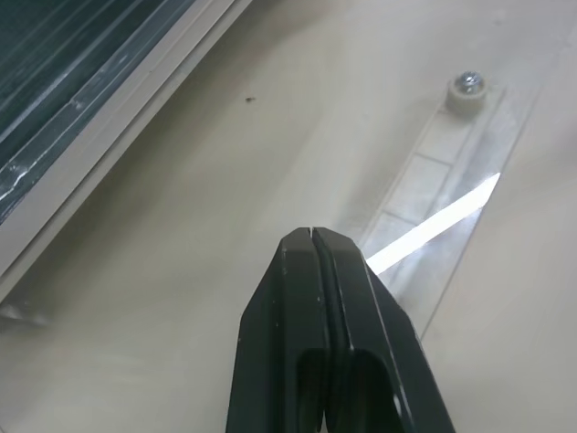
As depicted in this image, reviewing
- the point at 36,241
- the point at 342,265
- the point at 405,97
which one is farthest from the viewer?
the point at 405,97

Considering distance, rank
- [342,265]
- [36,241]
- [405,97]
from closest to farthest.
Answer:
[342,265] → [36,241] → [405,97]

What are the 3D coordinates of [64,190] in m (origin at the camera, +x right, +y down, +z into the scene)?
(-0.070, -0.008, 0.112)

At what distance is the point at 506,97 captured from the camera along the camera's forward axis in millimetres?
141

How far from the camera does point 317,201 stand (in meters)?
0.137

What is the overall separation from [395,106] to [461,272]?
3.07 inches

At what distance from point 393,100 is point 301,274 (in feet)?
0.370

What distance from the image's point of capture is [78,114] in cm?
11.6

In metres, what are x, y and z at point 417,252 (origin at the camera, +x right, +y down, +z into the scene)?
(0.041, 0.012, 0.115)

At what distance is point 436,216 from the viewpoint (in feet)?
0.397

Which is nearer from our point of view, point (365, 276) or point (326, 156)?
point (365, 276)

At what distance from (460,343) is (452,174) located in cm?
6.0

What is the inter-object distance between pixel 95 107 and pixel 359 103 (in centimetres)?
10.4

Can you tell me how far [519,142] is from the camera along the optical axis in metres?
0.130

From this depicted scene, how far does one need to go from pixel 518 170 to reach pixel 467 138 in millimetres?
23

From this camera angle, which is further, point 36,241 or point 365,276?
point 36,241

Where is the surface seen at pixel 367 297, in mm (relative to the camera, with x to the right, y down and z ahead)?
(14, 15, 66)

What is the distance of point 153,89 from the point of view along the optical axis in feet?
0.432

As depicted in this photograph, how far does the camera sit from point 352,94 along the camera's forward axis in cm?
16.1

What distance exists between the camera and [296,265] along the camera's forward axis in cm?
7.1

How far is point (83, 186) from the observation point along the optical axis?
12.0 centimetres

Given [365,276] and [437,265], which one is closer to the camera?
[365,276]

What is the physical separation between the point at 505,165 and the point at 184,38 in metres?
0.127
